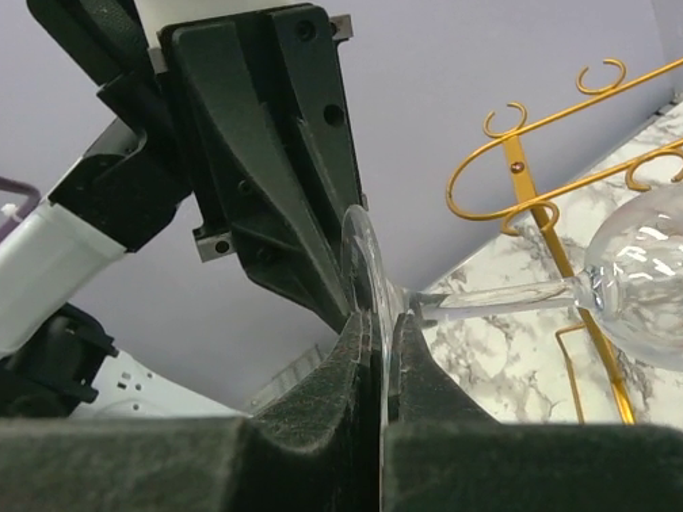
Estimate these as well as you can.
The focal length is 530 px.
Compared with the jaws, the rack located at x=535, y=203 is off to the right.
Along the tool axis, the rack sits beyond the tool tip by 6 inches.
